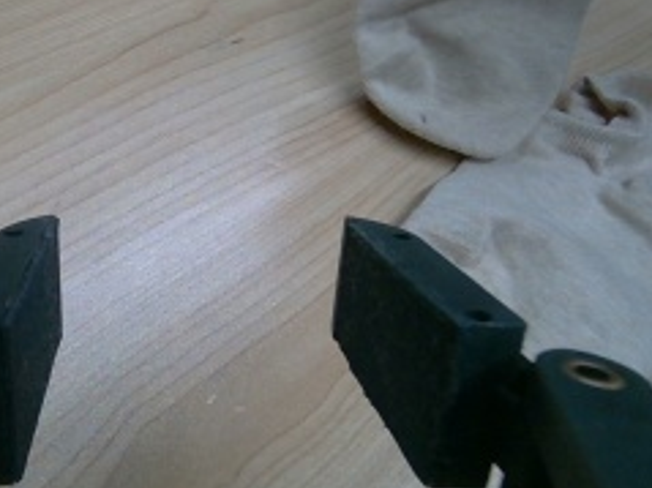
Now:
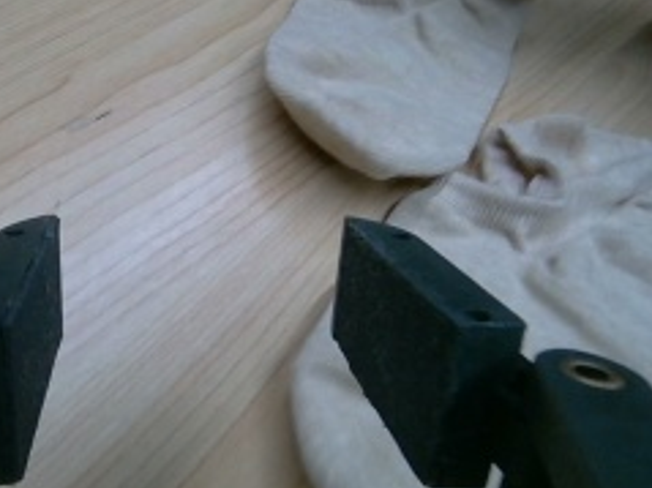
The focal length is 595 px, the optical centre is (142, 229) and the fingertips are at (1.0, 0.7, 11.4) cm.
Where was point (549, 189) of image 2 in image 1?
[629, 125]
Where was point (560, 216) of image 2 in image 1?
[637, 149]
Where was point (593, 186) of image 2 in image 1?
out of view
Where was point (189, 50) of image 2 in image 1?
out of view
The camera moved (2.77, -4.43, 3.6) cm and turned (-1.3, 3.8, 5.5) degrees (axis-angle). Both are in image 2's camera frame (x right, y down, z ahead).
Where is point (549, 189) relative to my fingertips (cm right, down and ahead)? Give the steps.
In image 1: (629, 125)
Lens distortion: small
With the camera's turn undone = (629, 125) rotated by (1.3, -3.8, -5.5) degrees = (557, 74)
Shift in y = 74 - 189 = -115 px
Pixels from centre = 74 - 229 = -155 px
Depth = (focal length * move down - pixels from centre * move ahead) / shift = (595 * (-4.43) - (-155) * 3.6) / (-115) = (-2635.85 - (-558)) / (-115) = -2077.85 / (-115) = 18.1 cm
Right of the camera = (x - centre x) * depth / focal length = (549 - 142) * 18.1 / 595 = 12.4 cm
Down from the camera = (y - centre y) * depth / focal length = (189 - 229) * 18.1 / 595 = -1.2 cm
Offset = (right, down, depth) - fingertips = (12.4, -1.2, 18.1) - (1.0, 0.7, 11.4) = (11.4, -1.9, 6.7) cm
Would closing now pinch that exact spot? no
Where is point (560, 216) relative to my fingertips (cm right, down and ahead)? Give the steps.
In image 1: (637, 149)
Lens distortion: small
With the camera's turn undone = (637, 149) rotated by (1.3, -3.8, -5.5) degrees = (566, 96)
Shift in y = 96 - 216 = -120 px
Pixels from centre = 96 - 229 = -133 px
Depth = (focal length * move down - pixels from centre * move ahead) / shift = (595 * (-4.43) - (-133) * 3.6) / (-120) = (-2635.85 - (-478.8)) / (-120) = -2157.05 / (-120) = 18.0 cm
Right of the camera ~ 12.8 cm
Down from the camera ~ -0.4 cm
Offset = (right, down, depth) - fingertips = (12.8, -0.4, 18.0) - (1.0, 0.7, 11.4) = (11.8, -1.1, 6.6) cm
Would closing now pinch that exact spot? no
